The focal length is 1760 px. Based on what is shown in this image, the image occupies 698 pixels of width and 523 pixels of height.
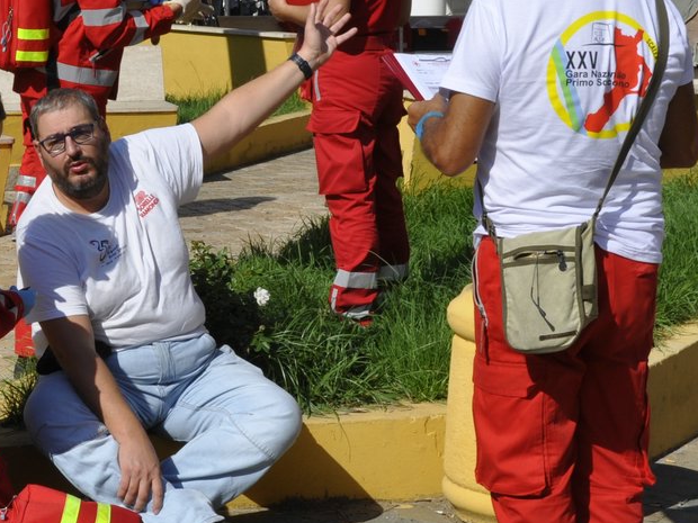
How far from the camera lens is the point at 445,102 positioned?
13.9 ft

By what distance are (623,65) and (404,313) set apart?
2601 mm

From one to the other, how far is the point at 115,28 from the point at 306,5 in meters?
1.03

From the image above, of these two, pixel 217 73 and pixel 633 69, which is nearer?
pixel 633 69

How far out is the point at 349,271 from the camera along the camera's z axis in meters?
6.63

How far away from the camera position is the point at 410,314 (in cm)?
654

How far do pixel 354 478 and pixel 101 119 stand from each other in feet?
4.66

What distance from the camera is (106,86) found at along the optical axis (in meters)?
6.85

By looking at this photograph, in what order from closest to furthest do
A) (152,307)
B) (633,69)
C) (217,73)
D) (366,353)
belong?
1. (633,69)
2. (152,307)
3. (366,353)
4. (217,73)

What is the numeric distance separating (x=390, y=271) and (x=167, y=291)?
2.01m

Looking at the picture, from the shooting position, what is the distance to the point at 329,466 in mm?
5641

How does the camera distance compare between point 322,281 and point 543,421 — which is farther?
point 322,281

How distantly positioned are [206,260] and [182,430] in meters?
1.22

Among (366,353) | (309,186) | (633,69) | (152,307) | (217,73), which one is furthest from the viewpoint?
(217,73)

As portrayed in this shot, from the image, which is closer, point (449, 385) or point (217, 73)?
point (449, 385)

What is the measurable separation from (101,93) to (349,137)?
978mm

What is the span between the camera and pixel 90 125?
4909mm

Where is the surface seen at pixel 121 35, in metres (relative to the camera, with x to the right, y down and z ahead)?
(-0.87, -0.87, 6.67)

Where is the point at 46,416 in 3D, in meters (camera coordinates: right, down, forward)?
(-0.86, 0.45, 4.98)

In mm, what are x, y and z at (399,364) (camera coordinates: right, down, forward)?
(166, 350, 6024)

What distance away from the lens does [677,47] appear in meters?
4.24

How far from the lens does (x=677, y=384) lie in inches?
250

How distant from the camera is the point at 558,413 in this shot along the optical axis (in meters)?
4.14
